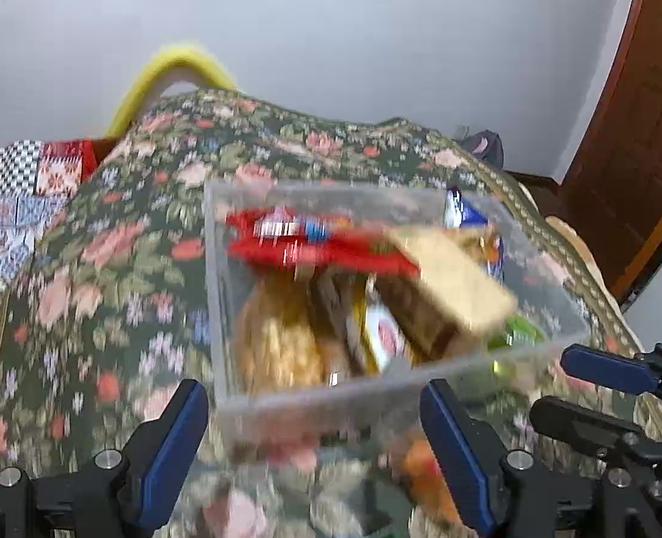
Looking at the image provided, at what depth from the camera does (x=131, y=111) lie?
3.759 feet

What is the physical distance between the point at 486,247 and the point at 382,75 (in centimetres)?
138.9

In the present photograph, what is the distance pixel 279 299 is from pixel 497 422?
17.4 cm

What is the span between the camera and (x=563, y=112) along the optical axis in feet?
5.552

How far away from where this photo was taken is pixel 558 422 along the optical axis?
118 mm

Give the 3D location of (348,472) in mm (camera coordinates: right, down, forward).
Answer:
(11, 117, 191)

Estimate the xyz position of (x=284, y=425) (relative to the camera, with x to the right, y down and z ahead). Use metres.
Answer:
(-0.023, 0.079, 0.176)

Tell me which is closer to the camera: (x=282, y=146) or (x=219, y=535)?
(x=219, y=535)

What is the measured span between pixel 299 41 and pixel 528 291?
1.281 metres

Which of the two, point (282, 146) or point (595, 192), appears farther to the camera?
point (595, 192)

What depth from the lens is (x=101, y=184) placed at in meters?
0.394

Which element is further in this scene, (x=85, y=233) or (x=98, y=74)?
(x=98, y=74)

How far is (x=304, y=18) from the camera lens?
112.5 cm

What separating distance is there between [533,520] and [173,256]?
0.291 metres

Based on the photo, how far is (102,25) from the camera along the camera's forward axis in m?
0.898

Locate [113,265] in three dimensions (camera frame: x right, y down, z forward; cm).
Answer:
(-17.7, -0.5, 26.7)

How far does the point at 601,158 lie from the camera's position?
1632 millimetres

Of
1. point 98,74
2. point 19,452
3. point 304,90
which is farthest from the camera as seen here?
point 304,90

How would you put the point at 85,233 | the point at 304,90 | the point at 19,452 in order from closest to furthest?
the point at 19,452, the point at 85,233, the point at 304,90

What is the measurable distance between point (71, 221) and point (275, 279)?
29.2cm

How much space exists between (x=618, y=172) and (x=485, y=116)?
2.729 ft

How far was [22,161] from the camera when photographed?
22.74 inches

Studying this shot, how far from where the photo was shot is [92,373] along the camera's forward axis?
19.9 cm
